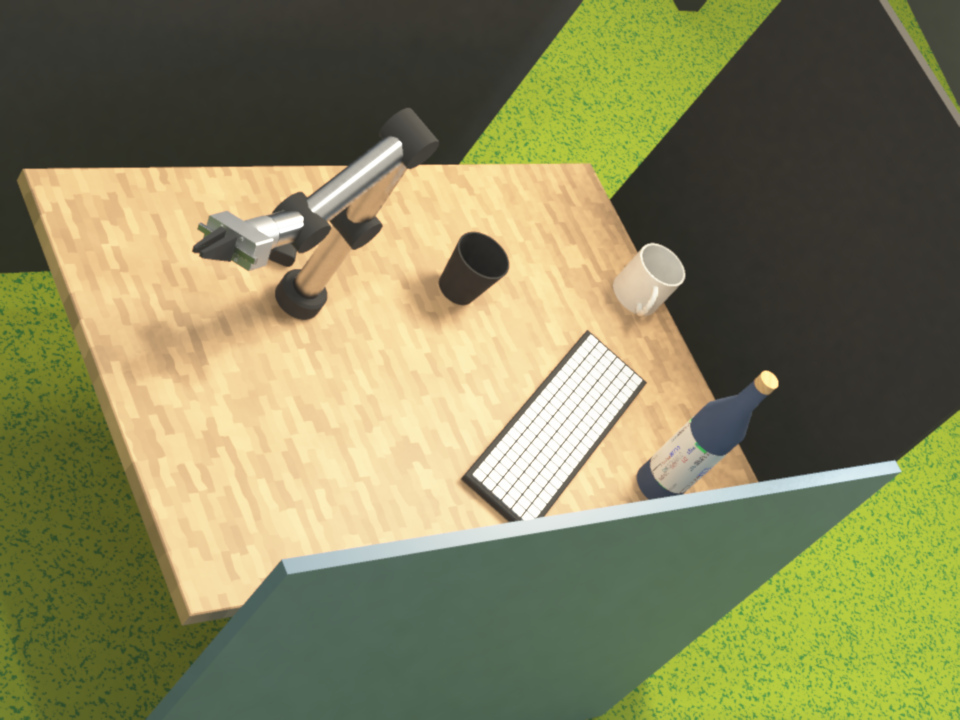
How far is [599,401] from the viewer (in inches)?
117.07

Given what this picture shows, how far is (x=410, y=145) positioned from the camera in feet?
8.191

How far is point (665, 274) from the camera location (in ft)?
10.473

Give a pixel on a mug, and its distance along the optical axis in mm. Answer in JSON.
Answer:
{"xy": [648, 279], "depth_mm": 3112}

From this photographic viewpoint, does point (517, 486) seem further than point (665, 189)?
No

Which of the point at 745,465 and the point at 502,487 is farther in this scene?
the point at 745,465

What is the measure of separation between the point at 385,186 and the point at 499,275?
41.7cm

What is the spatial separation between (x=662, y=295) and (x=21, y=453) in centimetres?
109.9

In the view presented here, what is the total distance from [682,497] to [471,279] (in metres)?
0.532

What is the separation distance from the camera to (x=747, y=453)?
3.286 meters

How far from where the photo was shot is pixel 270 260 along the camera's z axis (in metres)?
2.818

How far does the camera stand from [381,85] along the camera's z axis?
130.56 inches

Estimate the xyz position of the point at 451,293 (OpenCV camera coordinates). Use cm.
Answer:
(-4.4, -10.4, 294.7)

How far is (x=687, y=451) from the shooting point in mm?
2843

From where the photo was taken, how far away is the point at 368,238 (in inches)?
105.04

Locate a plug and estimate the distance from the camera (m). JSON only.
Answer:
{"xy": [283, 255], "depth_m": 2.806}

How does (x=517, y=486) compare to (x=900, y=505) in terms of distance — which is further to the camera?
(x=900, y=505)

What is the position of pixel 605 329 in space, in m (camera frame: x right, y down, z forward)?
(0.206, -0.050, 3.106)

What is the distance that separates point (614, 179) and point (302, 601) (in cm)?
228.0
